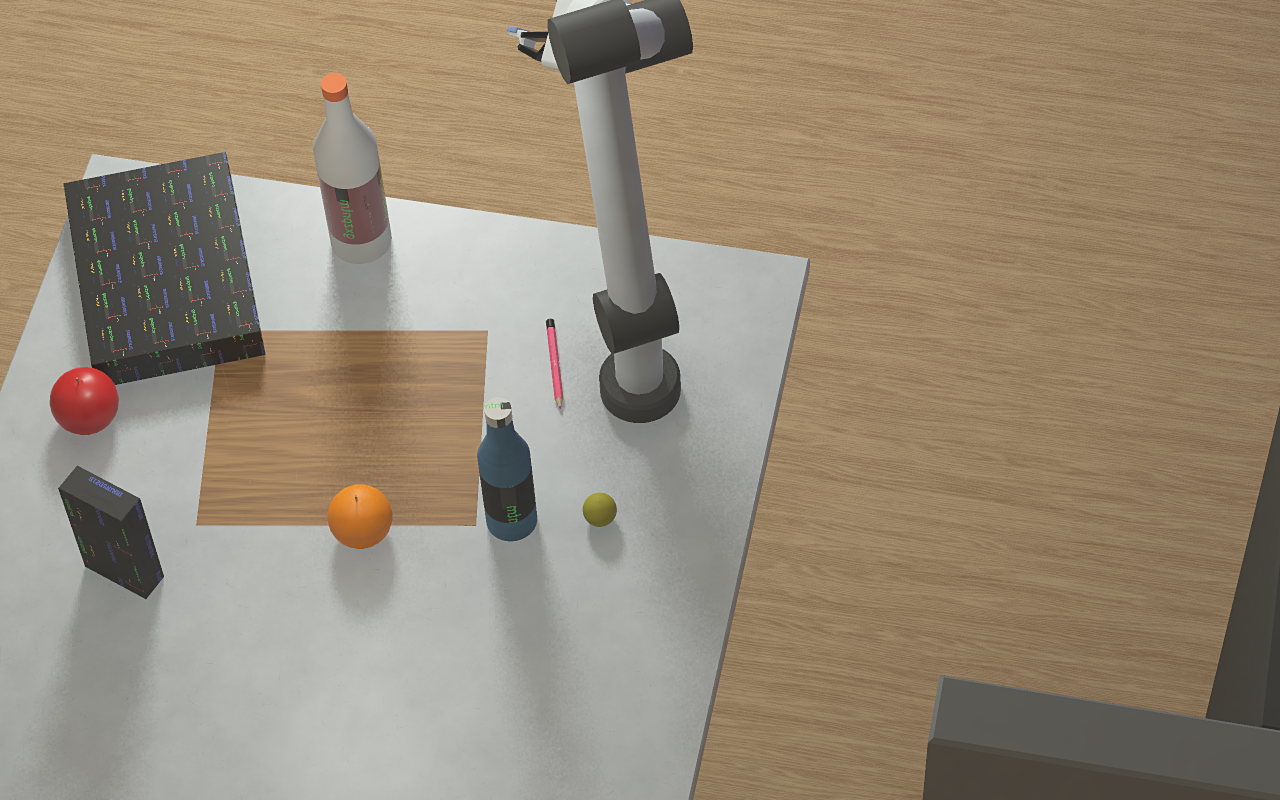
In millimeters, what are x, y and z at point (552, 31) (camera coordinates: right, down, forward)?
(-93, -393, 3361)

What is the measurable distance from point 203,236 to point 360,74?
3.594 ft

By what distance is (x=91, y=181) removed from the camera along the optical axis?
3910 millimetres

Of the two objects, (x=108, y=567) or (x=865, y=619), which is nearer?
(x=108, y=567)

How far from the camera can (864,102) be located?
190.43 inches

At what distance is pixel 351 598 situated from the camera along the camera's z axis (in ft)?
11.866

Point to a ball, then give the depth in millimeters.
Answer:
(599, 509), 3630 millimeters

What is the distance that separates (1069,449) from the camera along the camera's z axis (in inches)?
175.89

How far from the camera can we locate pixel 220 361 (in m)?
3.803

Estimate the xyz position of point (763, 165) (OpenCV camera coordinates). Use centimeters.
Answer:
(18.7, -35.5, 477.4)

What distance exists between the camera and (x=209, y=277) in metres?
3.820

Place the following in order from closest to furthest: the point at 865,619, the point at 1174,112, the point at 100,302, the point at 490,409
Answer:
the point at 490,409 < the point at 100,302 < the point at 865,619 < the point at 1174,112

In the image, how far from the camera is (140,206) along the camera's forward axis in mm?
3885

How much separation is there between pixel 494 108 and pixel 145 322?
1187mm

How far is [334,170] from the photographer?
3.735 metres

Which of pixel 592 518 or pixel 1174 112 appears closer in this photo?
pixel 592 518

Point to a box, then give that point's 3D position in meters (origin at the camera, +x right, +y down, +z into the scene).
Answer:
[163, 269], at (-0.579, -0.159, 3.829)

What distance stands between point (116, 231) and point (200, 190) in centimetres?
11.6

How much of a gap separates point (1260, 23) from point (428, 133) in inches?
51.29
